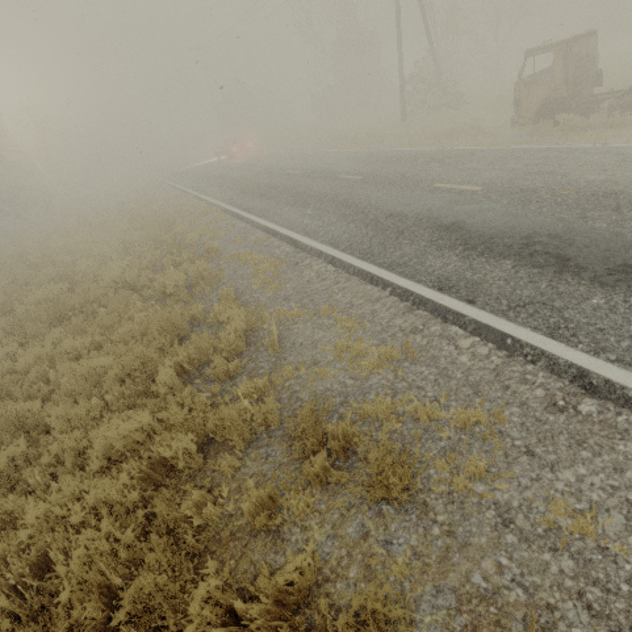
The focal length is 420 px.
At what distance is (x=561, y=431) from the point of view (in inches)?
149

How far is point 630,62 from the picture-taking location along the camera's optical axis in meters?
20.6

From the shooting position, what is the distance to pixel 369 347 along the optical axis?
5.47m

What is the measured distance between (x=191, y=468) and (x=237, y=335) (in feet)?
6.72

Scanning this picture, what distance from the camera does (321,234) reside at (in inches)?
383

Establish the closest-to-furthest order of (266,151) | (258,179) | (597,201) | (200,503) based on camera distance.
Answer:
1. (200,503)
2. (597,201)
3. (258,179)
4. (266,151)

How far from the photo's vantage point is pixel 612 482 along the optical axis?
3.30 metres

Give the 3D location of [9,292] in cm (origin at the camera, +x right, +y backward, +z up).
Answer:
(-929, -1252, 76)

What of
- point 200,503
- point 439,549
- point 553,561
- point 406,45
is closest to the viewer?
point 553,561

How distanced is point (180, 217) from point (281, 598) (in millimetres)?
16238

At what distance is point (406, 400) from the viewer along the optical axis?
4.59 metres

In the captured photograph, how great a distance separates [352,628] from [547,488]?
1785 mm

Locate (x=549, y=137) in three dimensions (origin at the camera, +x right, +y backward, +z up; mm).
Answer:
(7130, -12601, 5496)

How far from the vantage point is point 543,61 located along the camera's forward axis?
29.6 meters

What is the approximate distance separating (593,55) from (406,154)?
20.7 ft

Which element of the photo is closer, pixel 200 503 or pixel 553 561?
pixel 553 561

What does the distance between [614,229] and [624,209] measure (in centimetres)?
75

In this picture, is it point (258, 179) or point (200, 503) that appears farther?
point (258, 179)

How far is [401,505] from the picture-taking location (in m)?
3.60

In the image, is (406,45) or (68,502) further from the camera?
(406,45)

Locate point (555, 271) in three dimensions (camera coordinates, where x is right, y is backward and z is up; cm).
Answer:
(315, -559, 61)

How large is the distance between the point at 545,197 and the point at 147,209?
17674 millimetres
